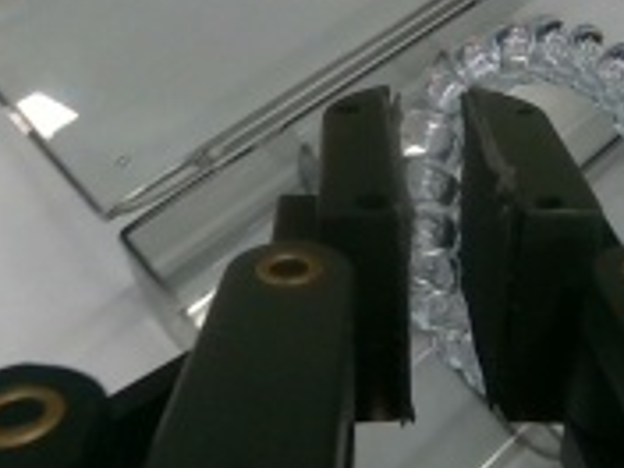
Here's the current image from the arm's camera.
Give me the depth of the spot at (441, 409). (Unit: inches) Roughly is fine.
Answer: 9 inches
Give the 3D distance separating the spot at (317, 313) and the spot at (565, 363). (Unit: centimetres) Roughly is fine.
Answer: 3 centimetres
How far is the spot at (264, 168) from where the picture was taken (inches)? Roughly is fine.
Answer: 9 inches
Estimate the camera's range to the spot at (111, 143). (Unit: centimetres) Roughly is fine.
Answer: 25 centimetres
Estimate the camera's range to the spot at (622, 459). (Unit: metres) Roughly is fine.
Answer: 0.08 metres
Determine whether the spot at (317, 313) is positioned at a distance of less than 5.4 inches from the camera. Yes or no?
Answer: yes
